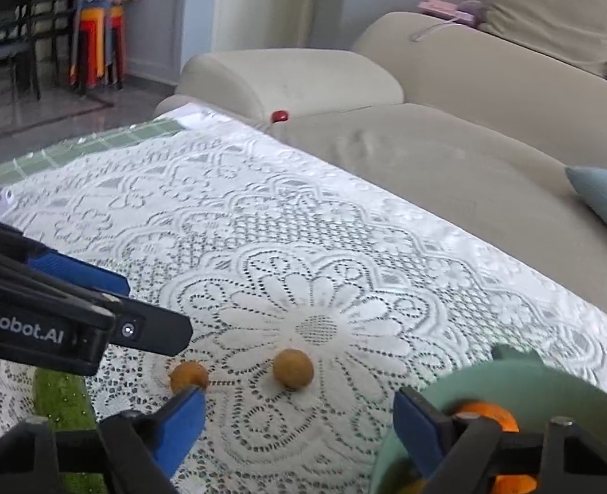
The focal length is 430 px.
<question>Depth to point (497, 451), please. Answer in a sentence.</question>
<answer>It's 7.3 centimetres away.</answer>
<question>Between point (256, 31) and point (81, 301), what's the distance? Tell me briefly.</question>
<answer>About 285.1 centimetres.</answer>
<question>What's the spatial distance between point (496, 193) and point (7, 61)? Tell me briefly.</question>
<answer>Roughly 393.1 centimetres in a straight line.</answer>
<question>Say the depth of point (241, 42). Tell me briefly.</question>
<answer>252.7 centimetres.</answer>
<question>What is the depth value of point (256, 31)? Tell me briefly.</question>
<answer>Roughly 256.8 centimetres.</answer>
